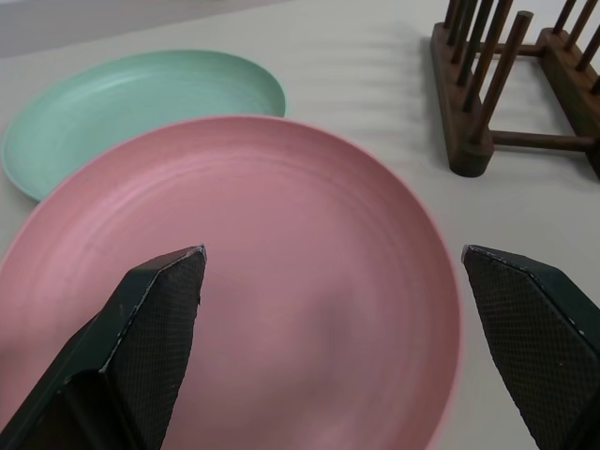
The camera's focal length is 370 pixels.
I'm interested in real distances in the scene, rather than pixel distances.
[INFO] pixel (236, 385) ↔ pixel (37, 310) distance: 9.6 cm
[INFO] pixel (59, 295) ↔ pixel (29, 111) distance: 17.0 cm
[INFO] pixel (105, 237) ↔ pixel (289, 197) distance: 10.0 cm
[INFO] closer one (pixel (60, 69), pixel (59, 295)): pixel (59, 295)
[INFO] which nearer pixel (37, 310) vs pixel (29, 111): pixel (37, 310)
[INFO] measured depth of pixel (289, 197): 21.4 cm
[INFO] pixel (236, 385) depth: 14.8 cm
